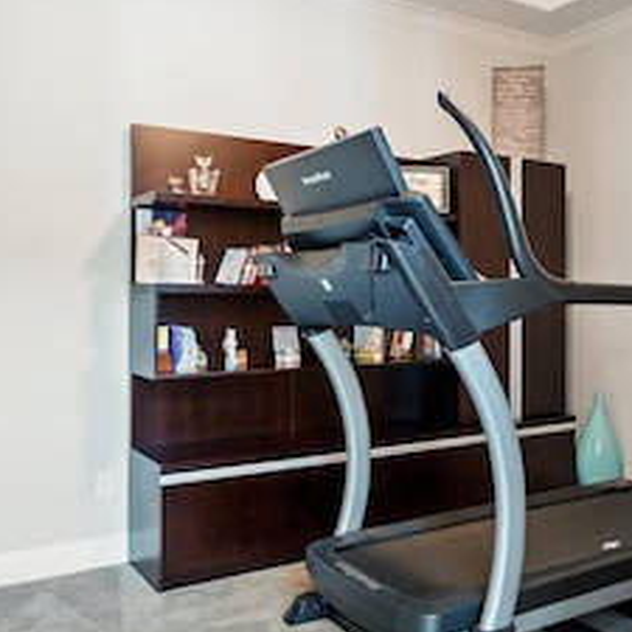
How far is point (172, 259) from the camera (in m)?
3.340
